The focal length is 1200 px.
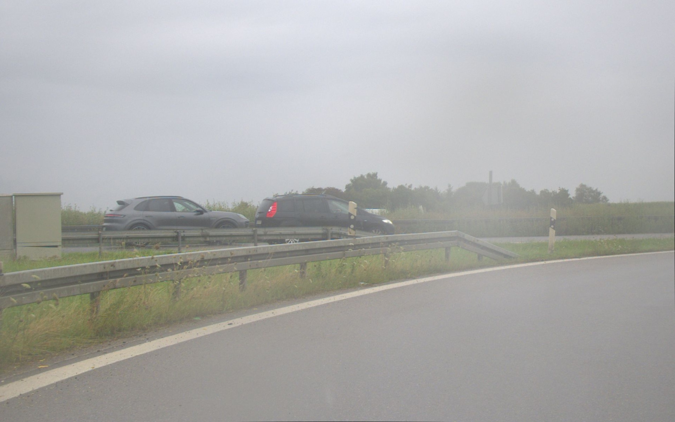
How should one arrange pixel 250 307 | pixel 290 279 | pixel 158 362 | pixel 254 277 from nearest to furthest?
pixel 158 362, pixel 250 307, pixel 254 277, pixel 290 279

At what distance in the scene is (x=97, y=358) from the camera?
1044 cm

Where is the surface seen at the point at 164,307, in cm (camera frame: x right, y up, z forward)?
(-187, -110, 1318)

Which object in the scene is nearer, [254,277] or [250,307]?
[250,307]

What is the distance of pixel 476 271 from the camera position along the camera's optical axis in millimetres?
22450

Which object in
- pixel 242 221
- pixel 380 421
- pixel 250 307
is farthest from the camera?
pixel 242 221

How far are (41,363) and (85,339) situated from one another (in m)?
1.30

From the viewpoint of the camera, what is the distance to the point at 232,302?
14.9 meters

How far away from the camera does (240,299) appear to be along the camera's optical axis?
15.1 meters

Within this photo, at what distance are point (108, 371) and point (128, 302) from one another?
8.56 feet

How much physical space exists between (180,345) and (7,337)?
68.1 inches

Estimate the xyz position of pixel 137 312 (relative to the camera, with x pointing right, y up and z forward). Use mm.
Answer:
(-1999, -1063, 12197)

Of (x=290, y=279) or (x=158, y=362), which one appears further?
(x=290, y=279)

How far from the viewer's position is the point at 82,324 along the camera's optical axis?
11831 millimetres

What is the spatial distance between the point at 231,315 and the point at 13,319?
319 centimetres

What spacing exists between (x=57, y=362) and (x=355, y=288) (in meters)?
8.58

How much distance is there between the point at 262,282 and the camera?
1810cm

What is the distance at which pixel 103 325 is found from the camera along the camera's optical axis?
39.0 feet

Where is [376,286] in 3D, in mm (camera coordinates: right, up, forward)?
(635, -1235, 18684)

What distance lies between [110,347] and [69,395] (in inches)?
105

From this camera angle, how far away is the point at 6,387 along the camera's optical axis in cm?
873

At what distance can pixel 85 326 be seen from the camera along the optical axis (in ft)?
37.6

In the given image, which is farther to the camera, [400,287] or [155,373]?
[400,287]
